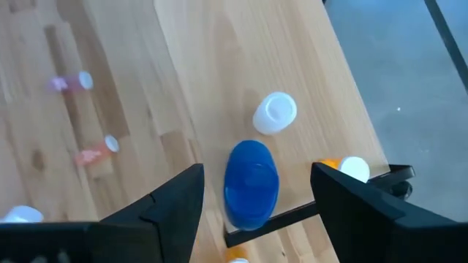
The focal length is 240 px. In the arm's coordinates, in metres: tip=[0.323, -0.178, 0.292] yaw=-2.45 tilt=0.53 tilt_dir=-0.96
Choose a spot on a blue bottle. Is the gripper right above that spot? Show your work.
Blue bottle: pixel (251, 176)
Spot straight below the gripper: (249, 172)
Error right in the image ≈ 0.001 m
Error up in the image ≈ -0.002 m
Image right, in the arm's axes = (cos(yaw), sin(yaw)) = (cos(-2.45), sin(-2.45)) = (-0.770, -0.638)
Image up, in the arm's axes = (-sin(yaw), cos(yaw)) = (0.638, -0.770)
Move = error right · image right + error up · image up = 0.001 · (-0.770, -0.638) + (-0.002) · (0.638, -0.770) = (-0.002, 0.001) m
New position = tip + move = (0.323, -0.178) + (-0.002, 0.001) = (0.321, -0.177) m
Length of the move = √((-0.002)² + 0.001²) = 0.002 m
Lined up (within 0.02 m)? 0.002 < 0.02, so yes
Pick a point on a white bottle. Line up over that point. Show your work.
White bottle: pixel (275, 114)
Spot straight below the gripper: (249, 172)
Error right in the image ≈ 0.024 m
Error up in the image ≈ 0.050 m
Image right, in the arm's axes = (cos(yaw), sin(yaw)) = (cos(-2.45), sin(-2.45)) = (-0.770, -0.638)
Image up, in the arm's axes = (-sin(yaw), cos(yaw)) = (0.638, -0.770)
Move = error right · image right + error up · image up = 0.024 · (-0.770, -0.638) + 0.050 · (0.638, -0.770) = (0.013, -0.054) m
New position = tip + move = (0.323, -0.178) + (0.013, -0.054) = (0.336, -0.232) m
Length of the move = √(0.013² + (-0.054)²) = 0.056 m
Already lined up (within 0.02 m)? 0.056 ≥ 0.02, so no
